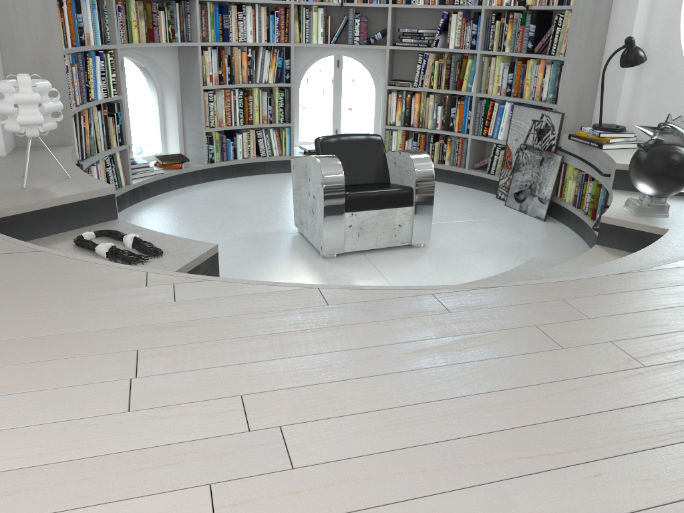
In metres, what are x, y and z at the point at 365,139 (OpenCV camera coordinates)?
(0.17, -0.74, 4.41)

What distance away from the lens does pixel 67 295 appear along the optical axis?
1809 millimetres

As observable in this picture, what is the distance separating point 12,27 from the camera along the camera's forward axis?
11.6 feet

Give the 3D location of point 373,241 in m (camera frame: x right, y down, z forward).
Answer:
(0.22, 0.02, 4.05)

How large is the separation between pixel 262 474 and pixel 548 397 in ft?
2.25

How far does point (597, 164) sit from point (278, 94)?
310cm

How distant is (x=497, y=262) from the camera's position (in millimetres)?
4005

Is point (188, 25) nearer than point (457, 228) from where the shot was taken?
No

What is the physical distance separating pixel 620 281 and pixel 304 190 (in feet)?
8.24

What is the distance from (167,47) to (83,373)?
4.62 meters

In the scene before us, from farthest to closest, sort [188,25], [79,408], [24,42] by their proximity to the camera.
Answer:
1. [188,25]
2. [24,42]
3. [79,408]

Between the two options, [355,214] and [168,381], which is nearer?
[168,381]

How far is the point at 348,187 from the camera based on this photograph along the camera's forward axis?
4.19 metres

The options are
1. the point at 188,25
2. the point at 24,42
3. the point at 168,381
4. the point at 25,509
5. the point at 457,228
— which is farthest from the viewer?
the point at 188,25

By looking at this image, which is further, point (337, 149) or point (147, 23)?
point (147, 23)

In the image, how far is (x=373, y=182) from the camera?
435cm

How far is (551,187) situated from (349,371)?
12.5 ft

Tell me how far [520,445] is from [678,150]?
8.47ft

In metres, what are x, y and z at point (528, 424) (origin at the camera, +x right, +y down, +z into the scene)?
(0.41, 0.40, 1.29)

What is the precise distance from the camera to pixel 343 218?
3.89 meters

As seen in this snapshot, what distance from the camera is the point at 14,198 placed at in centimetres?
272

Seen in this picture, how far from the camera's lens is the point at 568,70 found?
15.4 feet

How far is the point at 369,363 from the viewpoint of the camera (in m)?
1.50
